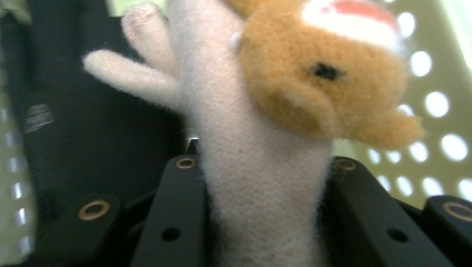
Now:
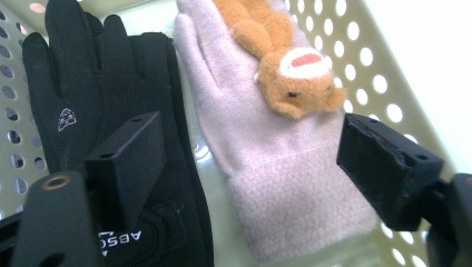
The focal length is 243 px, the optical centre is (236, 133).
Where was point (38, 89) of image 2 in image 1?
[8, 79]
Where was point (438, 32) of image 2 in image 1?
out of view
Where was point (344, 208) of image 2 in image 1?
hidden
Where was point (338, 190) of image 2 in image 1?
hidden
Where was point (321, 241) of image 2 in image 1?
out of view
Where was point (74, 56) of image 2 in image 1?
[50, 40]
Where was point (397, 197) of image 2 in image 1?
on the gripper
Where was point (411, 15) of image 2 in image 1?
out of view
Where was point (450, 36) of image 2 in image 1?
out of view
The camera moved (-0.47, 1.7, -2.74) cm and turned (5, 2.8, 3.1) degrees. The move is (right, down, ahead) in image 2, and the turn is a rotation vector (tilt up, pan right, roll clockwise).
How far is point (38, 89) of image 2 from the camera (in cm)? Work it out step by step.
Match in image 1: (8, 79)
Lens distortion: small
With the camera's turn undone = (8, 79) rotated by (-5, -2.8, -3.1) degrees = (-14, 112)
Parallax in x = -14 - 38 = -52 px
Pixels from centre = -14 - 236 = -250 px
Depth = (focal length * move right - pixels from centre * move ahead) / parallax = (243 * (-0.47) - (-250) * (-2.74)) / (-52) = (-114.21 - 685) / (-52) = -799.21 / (-52) = 15.4 cm
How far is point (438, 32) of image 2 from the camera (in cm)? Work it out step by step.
Match in image 1: out of view, so can't triangulate
Depth ≈ 19.4 cm
